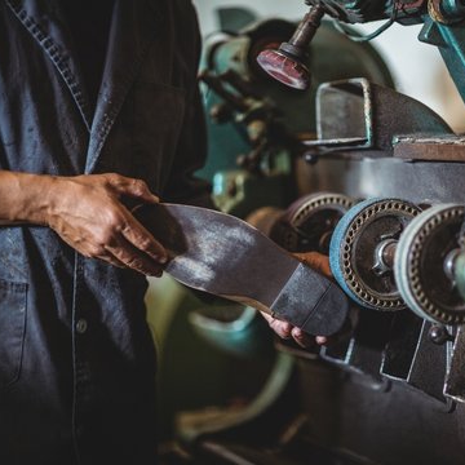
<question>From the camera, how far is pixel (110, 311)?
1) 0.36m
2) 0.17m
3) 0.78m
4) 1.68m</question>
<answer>4</answer>
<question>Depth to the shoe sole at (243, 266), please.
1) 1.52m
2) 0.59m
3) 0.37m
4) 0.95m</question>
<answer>1</answer>
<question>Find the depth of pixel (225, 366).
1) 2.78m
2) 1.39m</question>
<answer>1</answer>
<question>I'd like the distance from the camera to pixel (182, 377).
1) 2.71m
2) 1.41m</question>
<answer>1</answer>
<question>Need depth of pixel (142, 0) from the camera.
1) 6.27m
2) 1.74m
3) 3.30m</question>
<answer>2</answer>
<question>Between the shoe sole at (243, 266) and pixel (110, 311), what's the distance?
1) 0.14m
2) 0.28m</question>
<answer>2</answer>
